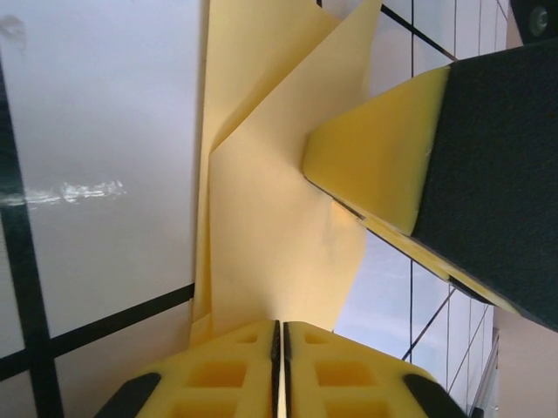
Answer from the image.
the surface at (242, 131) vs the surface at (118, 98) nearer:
the surface at (118, 98)
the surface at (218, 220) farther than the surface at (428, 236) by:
1 inch
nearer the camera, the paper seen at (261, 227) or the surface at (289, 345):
the surface at (289, 345)
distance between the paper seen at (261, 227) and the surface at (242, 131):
1 inch
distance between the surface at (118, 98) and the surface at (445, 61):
10 inches
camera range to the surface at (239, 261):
4 inches
